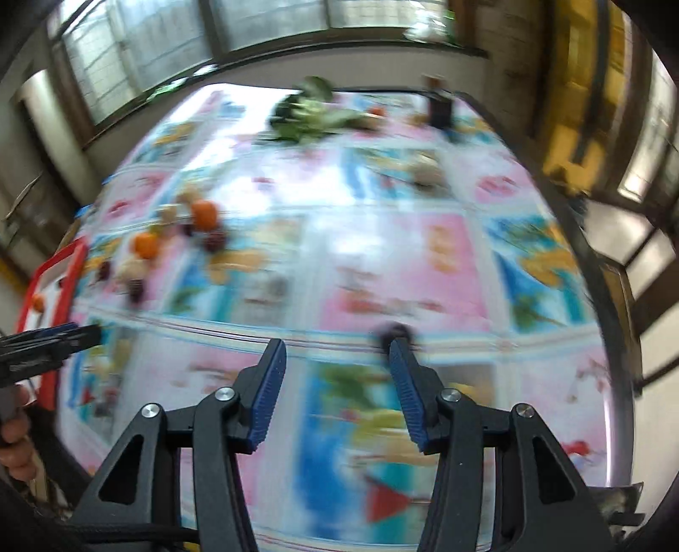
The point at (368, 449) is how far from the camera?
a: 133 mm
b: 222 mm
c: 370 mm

a

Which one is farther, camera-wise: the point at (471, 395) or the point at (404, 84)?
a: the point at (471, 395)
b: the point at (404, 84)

b

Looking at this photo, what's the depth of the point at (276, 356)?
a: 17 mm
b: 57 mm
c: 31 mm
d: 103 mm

d

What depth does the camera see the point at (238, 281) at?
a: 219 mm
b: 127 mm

a

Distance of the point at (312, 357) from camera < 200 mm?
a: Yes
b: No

a

